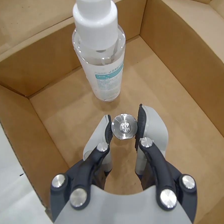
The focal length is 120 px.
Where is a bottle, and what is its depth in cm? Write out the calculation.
Pixel: (100, 55)
Endpoints: (73, 44), (125, 44)
Span in the image = 125 − 73 = 52 px
Actual span ≈ 3.9 cm
Distance = focal length × actual span / span in the image = 120 × 3.9 / 52 = 9.0 cm
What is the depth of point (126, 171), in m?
0.156
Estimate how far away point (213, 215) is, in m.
0.151
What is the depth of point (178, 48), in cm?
15.8
